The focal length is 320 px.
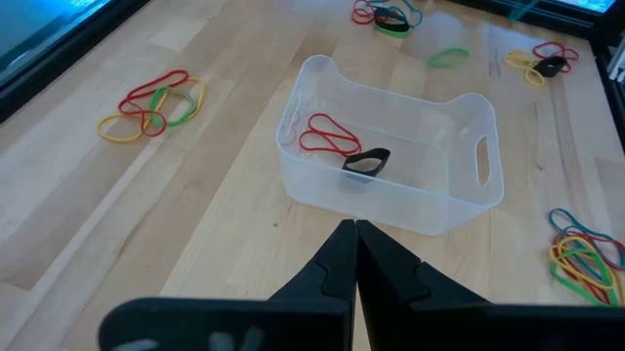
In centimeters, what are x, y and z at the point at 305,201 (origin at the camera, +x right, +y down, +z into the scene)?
(-1.0, 2.2, 31.5)

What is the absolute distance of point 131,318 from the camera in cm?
3.6

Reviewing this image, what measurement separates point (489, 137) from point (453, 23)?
1.119ft

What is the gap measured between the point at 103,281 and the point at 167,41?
0.320 m

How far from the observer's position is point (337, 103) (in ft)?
1.230

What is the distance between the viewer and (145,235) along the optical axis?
0.281 m

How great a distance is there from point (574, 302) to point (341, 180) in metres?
0.256

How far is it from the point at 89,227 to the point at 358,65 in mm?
374

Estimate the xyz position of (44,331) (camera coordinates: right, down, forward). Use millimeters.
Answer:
(-202, 114, 233)

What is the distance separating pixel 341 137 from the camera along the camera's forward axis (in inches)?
14.44

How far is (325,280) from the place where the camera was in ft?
0.210

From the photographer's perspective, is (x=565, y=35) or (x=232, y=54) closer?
(x=232, y=54)

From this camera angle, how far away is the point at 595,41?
1.859 feet

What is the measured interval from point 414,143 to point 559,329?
363 millimetres

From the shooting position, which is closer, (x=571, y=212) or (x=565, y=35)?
(x=571, y=212)

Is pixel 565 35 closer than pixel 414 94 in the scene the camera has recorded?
No

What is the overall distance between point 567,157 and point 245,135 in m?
0.407

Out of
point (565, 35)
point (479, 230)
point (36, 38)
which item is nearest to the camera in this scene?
point (479, 230)

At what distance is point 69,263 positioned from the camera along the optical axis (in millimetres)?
261

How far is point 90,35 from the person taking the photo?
1.305ft

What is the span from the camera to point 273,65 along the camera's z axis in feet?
1.398

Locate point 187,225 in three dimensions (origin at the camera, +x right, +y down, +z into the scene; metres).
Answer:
(-0.118, 0.043, 0.291)

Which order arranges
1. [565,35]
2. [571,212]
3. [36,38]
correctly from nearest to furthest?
[571,212] → [36,38] → [565,35]
